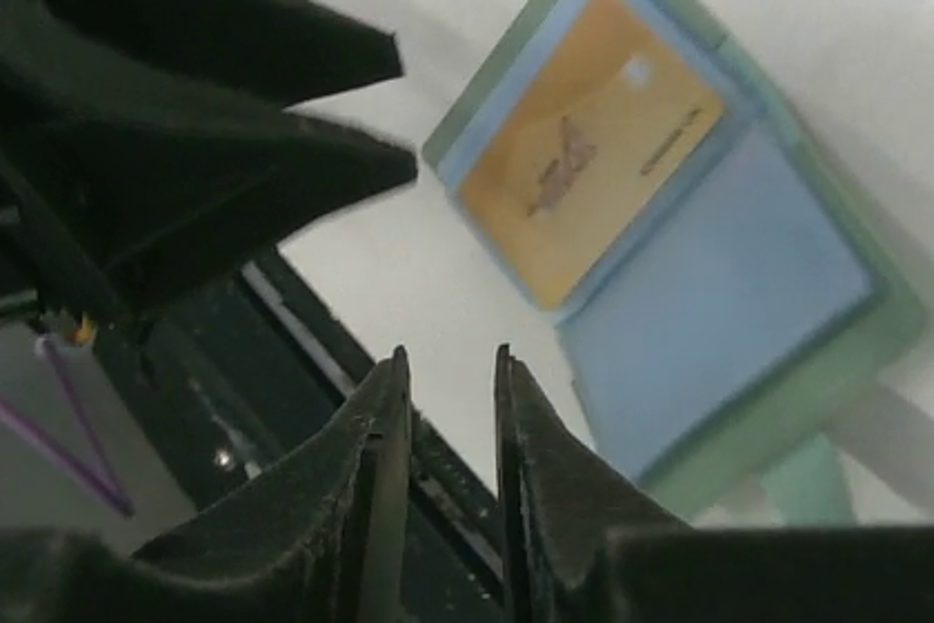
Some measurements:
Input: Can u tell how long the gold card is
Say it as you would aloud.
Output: Three inches
